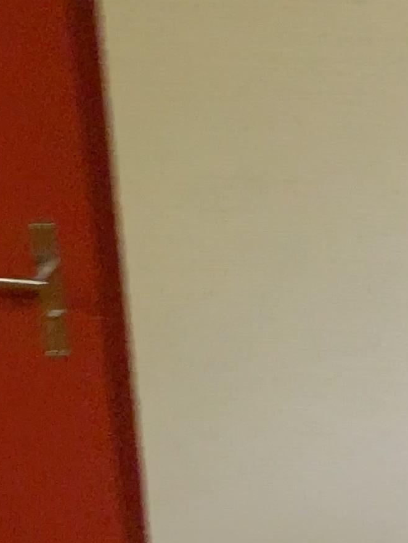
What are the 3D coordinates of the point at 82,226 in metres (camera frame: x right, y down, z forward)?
(-0.18, -0.07, 1.44)

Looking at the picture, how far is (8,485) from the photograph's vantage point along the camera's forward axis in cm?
163

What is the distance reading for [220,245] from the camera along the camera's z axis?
1.39 metres

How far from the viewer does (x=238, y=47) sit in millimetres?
1281

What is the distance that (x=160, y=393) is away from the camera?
151cm

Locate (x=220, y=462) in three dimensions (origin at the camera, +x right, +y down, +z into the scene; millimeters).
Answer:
(25, 294, 1519)

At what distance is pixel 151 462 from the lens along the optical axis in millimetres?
1566

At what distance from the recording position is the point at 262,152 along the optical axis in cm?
133

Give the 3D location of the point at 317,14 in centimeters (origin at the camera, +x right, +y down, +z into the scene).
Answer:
(14, -33, 125)

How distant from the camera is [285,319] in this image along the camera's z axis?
141 cm

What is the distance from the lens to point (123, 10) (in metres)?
1.29

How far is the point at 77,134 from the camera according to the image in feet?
4.57
